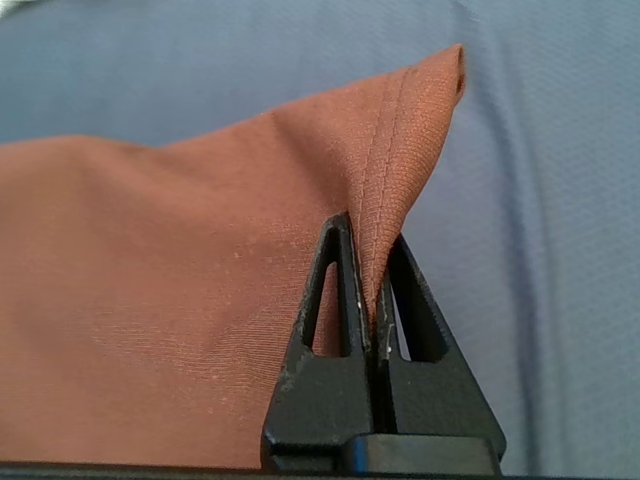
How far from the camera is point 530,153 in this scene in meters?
0.295

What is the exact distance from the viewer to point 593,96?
0.305 m

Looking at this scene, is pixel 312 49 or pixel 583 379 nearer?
pixel 583 379

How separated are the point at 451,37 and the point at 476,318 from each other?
0.238 meters

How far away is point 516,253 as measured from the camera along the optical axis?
0.266 meters

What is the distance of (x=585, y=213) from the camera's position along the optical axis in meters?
0.269

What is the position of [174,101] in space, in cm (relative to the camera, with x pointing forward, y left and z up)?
(38.8, 13.3, 12.6)

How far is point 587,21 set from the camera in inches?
13.11

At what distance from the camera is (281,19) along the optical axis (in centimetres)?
40.3

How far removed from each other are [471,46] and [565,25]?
0.242ft

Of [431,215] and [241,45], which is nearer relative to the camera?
[431,215]

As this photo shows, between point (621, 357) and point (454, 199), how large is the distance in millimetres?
133

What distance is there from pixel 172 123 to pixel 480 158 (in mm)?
259

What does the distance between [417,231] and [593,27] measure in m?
0.221

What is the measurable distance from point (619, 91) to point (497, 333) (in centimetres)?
20.2

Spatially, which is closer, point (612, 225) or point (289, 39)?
point (612, 225)

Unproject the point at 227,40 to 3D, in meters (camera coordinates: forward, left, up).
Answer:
(0.407, 0.089, 0.191)

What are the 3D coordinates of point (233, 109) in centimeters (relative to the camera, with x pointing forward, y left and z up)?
(36.8, 7.5, 11.2)

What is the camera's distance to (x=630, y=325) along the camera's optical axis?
236 mm

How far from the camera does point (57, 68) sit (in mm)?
448

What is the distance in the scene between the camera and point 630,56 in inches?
12.28
